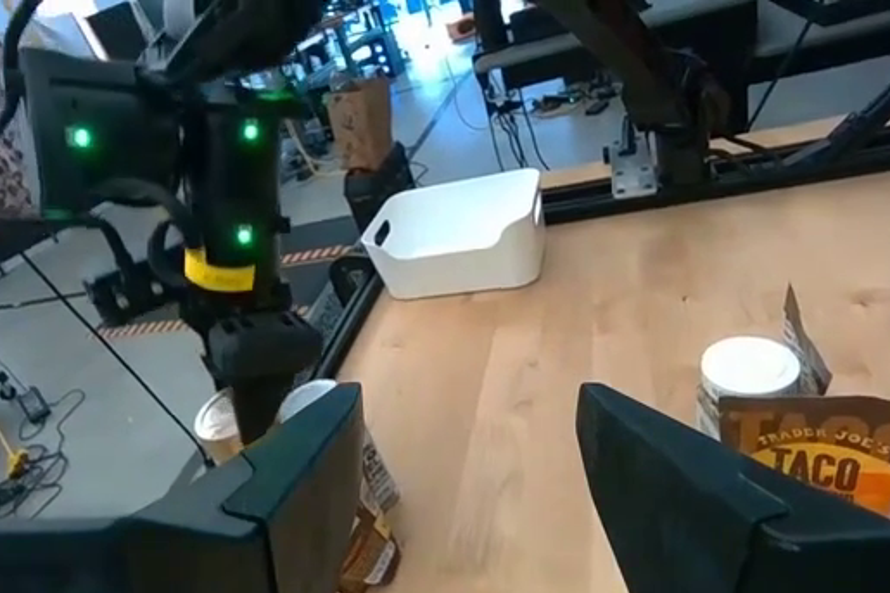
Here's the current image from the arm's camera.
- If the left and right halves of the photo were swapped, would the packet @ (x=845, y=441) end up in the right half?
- No
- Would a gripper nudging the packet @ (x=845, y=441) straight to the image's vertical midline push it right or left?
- Left
